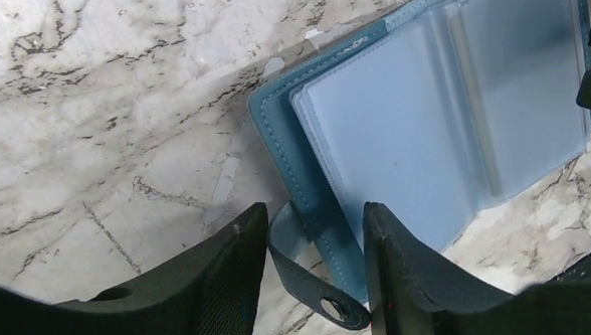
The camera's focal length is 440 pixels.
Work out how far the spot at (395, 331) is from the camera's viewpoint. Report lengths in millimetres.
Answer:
77 millimetres
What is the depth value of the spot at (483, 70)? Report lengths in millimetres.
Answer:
163 millimetres
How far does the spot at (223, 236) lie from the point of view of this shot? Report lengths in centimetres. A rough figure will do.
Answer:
11 centimetres
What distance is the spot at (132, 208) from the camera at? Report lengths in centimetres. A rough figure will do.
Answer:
15 centimetres
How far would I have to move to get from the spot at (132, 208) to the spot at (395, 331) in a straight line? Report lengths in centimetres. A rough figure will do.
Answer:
10 centimetres
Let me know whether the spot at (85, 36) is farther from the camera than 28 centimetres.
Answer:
No
